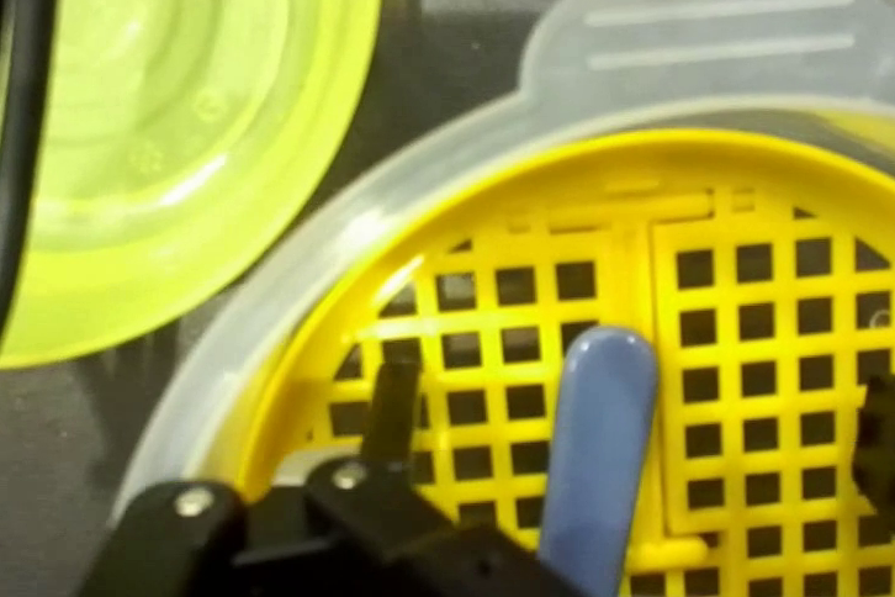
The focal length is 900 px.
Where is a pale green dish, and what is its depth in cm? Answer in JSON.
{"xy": [332, 102], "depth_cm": 13.6}
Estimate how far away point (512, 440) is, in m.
0.169
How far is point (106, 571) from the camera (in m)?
0.096
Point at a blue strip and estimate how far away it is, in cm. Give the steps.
Pixel: (602, 460)
Opposite edges: (549, 457), (642, 472)
Apparent size = √((642 - 549)² + (472 - 457)²) = 94 px
True size ≈ 1.7 cm
Depth = focal length · true size / apparent size = 900 · 1.7 / 94 = 16.3 cm
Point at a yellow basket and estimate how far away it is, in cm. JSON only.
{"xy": [678, 152], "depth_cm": 15.2}
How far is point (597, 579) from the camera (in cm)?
16.3
